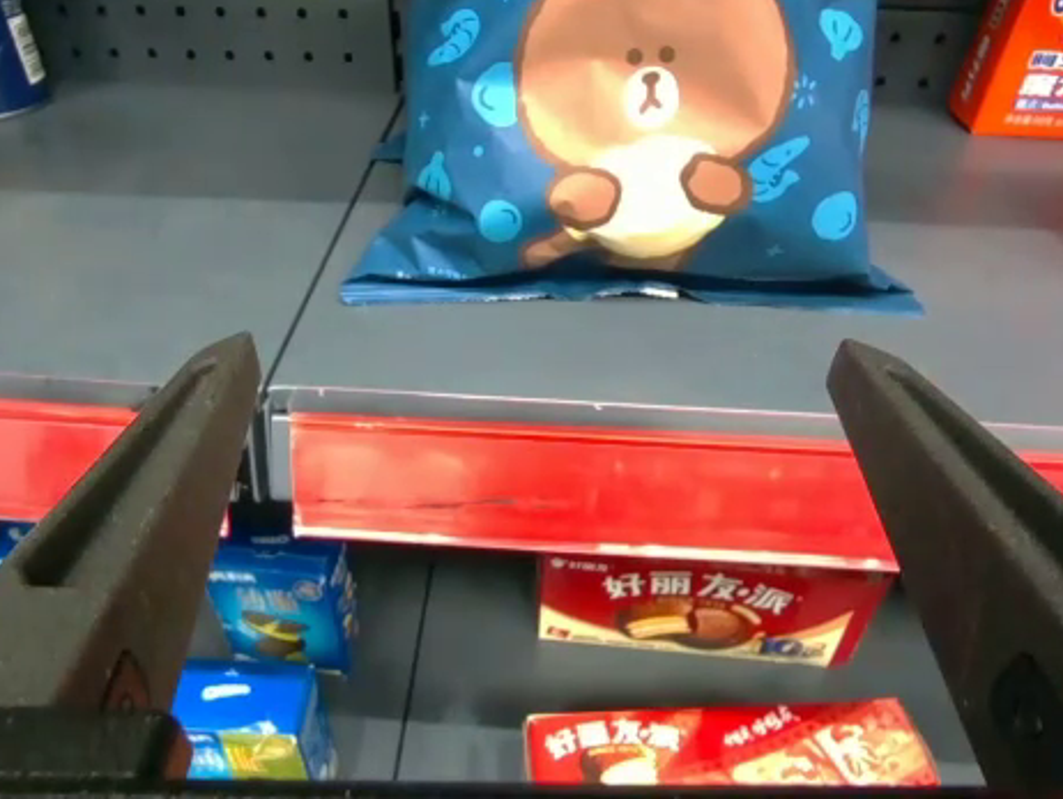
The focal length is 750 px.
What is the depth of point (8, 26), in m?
0.42
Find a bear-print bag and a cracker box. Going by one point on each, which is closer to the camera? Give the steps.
Bear-print bag: pixel (640, 100), depth ≈ 23.6 cm
Cracker box: pixel (771, 613), depth ≈ 55.9 cm
Comparison: 23.6 < 55.9
Closer to the camera: bear-print bag
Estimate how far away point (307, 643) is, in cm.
57.4
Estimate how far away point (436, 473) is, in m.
0.24
